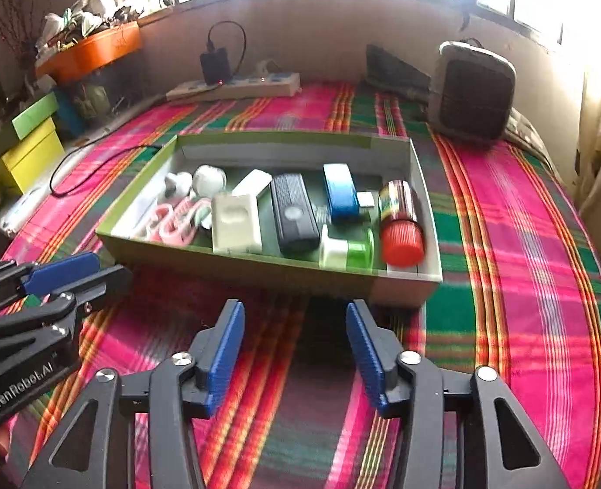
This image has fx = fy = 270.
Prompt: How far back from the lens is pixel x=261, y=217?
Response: 21.4 centimeters.

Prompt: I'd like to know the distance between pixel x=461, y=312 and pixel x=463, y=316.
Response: 0.3 centimeters.

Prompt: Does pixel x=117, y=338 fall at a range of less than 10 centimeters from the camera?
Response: No.

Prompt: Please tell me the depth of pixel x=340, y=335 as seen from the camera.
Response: 15.2 centimeters.

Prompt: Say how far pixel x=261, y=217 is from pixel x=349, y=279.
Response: 10.0 centimeters.

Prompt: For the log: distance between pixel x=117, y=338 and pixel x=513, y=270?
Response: 30.8 centimeters.

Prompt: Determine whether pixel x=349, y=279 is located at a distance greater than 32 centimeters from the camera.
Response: No.

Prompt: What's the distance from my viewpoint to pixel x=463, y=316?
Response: 15.1 centimeters.

